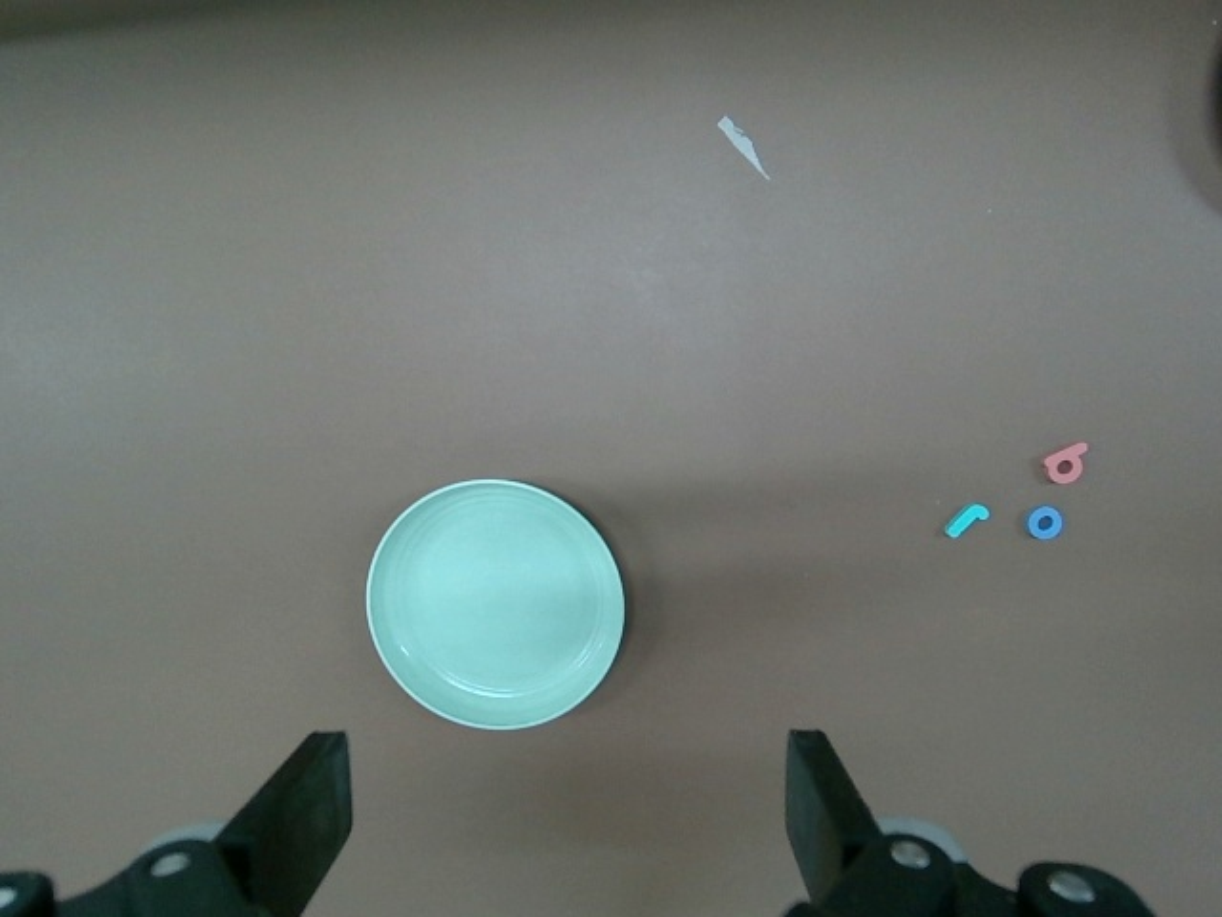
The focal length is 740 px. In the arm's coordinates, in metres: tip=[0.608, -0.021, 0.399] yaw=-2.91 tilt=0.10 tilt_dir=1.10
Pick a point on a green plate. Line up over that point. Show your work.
Green plate: pixel (493, 593)
Going straight down, the gripper lands at: (639, 459)
Offset right in the picture ≈ -0.115 m
Offset up in the picture ≈ -0.103 m
Picture right, in the arm's axes = (cos(yaw), sin(yaw)) = (cos(-2.91), sin(-2.91)) = (-0.973, -0.230)
Picture up, in the arm's axes = (-sin(yaw), cos(yaw)) = (0.230, -0.973)
Move = offset right · picture right + offset up · picture up = -0.115 · (-0.973, -0.230) + (-0.103) · (0.230, -0.973) = (0.088, 0.127) m
Target = tip + move = (0.608, -0.021) + (0.088, 0.127) = (0.696, 0.106) m
Length of the move = √(0.088² + 0.127²) = 0.155 m
Already lined up (within 0.02 m)? 0.155 ≥ 0.02, so no
